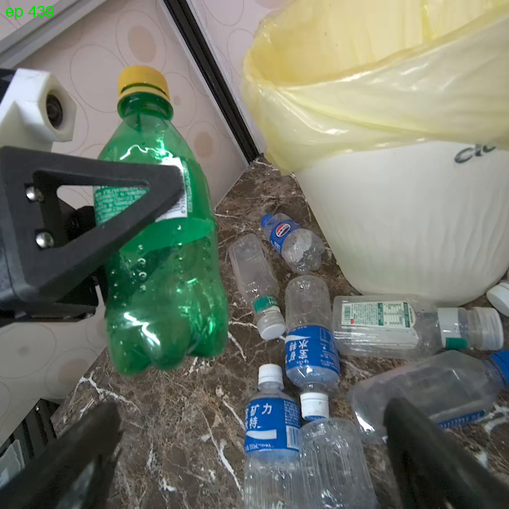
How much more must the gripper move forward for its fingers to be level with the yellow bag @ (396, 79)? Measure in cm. ~11.4 cm
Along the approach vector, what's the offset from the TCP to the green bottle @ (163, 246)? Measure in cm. ~6.6 cm
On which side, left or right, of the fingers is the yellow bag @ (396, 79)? right
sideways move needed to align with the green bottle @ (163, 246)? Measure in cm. left by 4.2 cm
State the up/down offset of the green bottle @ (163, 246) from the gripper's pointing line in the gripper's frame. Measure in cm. up by 2.6 cm
